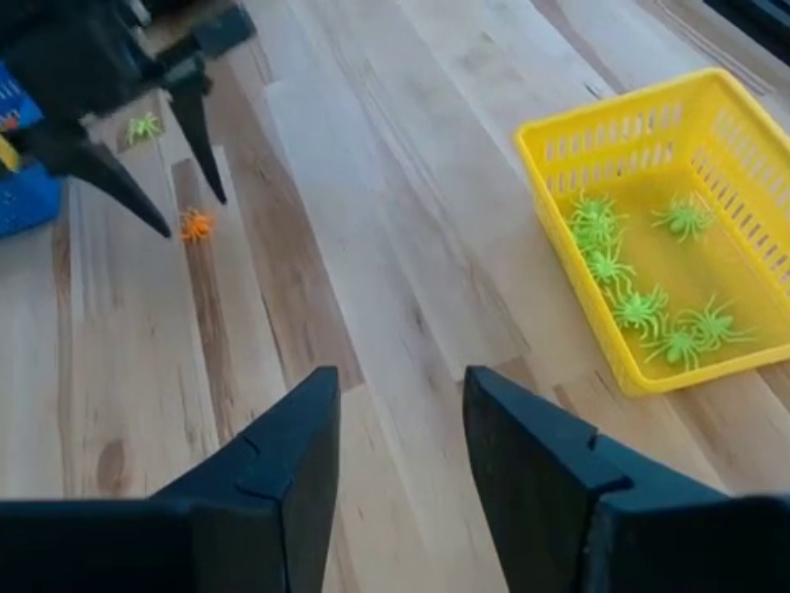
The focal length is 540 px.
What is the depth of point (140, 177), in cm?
41.9
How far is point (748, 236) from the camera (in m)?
0.274
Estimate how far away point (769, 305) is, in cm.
26.0
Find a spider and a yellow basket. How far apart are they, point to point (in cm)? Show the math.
Spider: at (687, 219), depth ≈ 29.3 cm
Yellow basket: at (683, 137), depth ≈ 29.7 cm
Offset in the image plane ≈ 4.7 cm
Depth offset = 29.7 − 29.3 = 0.4 cm
Straight-line distance = √(offset in the image plane² + depth offset²) = √(4.7² + 0.4²) = 4.7 cm
